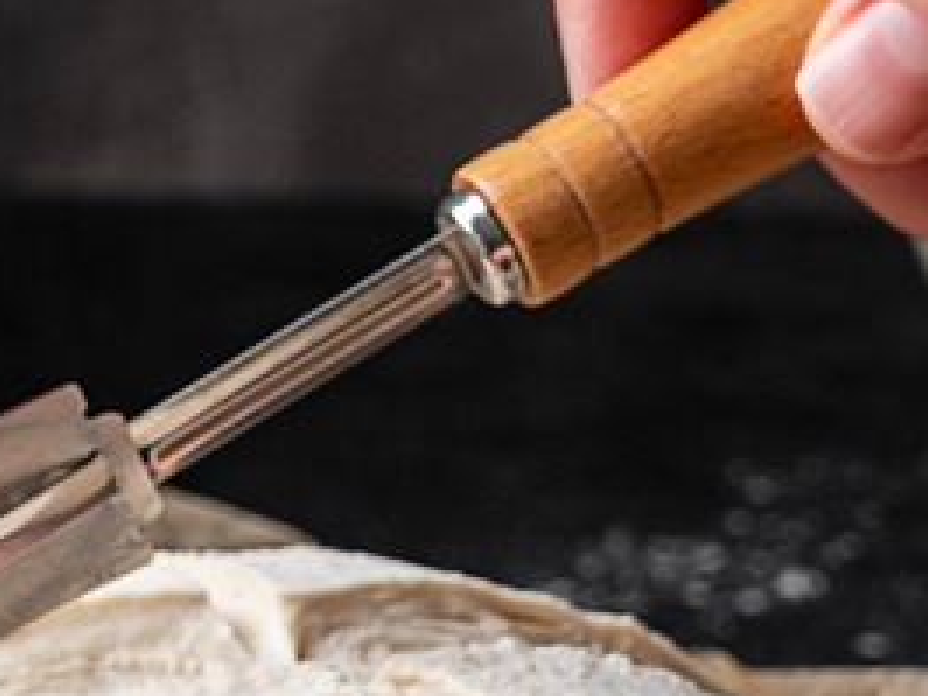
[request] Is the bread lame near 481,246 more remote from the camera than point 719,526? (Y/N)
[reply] N
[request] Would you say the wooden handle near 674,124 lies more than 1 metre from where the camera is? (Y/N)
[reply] N
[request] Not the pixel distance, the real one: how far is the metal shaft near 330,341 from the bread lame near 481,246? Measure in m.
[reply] The distance is about 0.017 metres.
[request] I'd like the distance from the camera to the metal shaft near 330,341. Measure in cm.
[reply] I'd say 45.1 centimetres.
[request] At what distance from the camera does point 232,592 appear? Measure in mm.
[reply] Somewhere near 497 millimetres.
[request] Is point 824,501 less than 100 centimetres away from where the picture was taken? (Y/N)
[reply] Y
